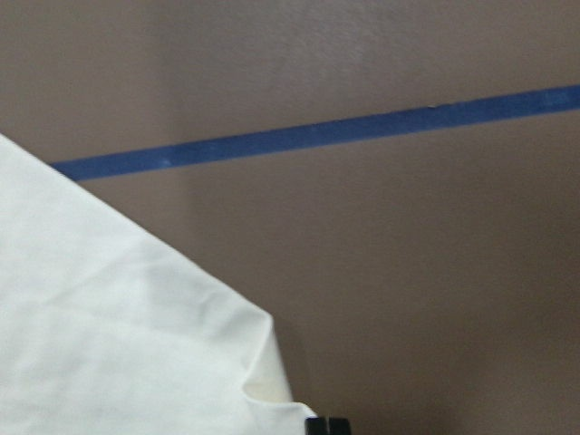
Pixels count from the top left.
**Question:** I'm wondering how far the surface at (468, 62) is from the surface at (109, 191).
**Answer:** 7 inches.

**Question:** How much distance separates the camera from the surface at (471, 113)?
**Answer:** 7 inches.

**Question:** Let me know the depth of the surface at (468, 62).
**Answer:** 7 inches.

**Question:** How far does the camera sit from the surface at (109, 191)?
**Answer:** 8 inches.

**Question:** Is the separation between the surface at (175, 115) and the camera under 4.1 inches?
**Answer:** No.

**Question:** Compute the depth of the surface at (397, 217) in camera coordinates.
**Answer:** 7 inches.

